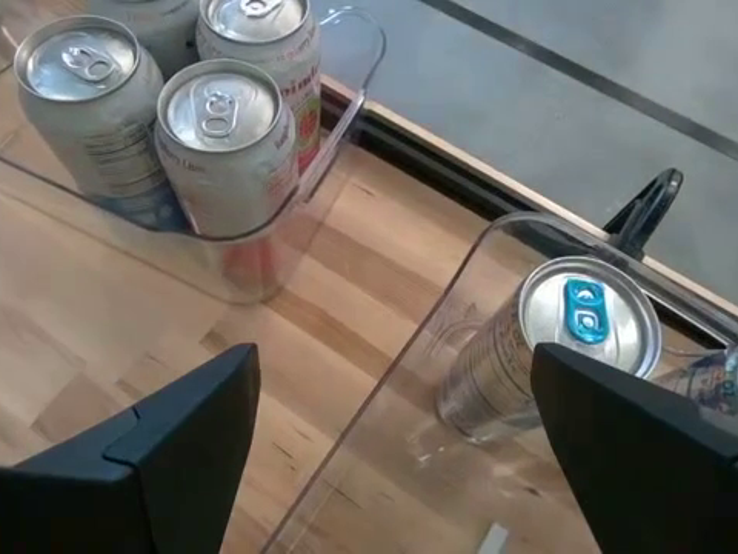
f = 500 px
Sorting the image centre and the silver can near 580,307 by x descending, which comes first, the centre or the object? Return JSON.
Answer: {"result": "the object"}
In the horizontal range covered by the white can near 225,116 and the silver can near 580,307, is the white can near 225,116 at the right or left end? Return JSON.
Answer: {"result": "left"}
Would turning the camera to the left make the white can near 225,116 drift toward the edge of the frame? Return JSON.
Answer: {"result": "no"}
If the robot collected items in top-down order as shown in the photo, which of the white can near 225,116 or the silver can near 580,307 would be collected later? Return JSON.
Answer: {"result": "the silver can"}
